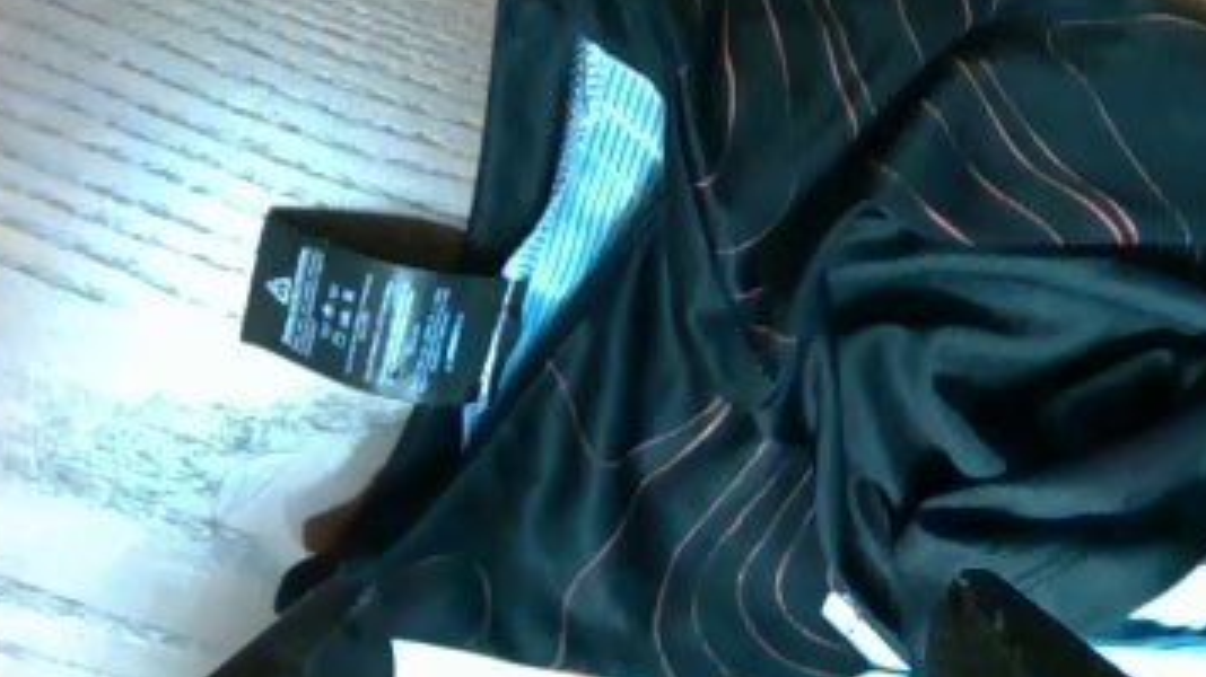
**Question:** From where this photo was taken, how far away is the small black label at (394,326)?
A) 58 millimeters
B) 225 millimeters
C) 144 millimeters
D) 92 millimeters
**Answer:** B

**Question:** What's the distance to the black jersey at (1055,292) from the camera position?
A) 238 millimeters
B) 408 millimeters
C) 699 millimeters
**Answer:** A

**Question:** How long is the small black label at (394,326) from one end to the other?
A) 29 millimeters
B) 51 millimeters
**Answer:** B

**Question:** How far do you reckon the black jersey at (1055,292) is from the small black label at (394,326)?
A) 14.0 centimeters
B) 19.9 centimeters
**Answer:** A

